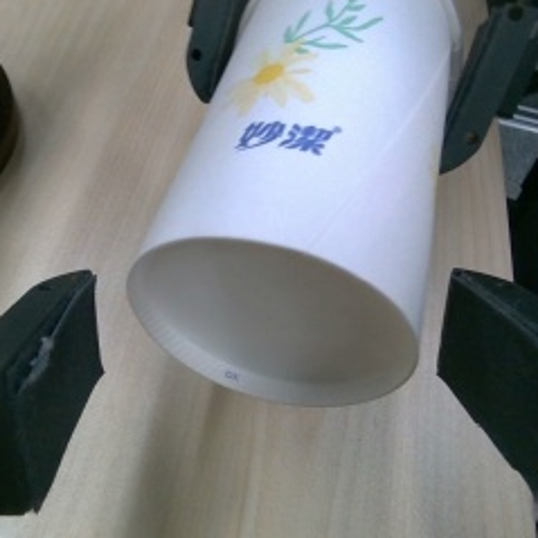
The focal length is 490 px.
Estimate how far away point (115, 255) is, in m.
0.17
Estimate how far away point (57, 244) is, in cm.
16.9
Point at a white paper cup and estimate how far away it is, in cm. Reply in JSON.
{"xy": [278, 280], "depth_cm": 7.5}
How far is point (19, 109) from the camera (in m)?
0.20
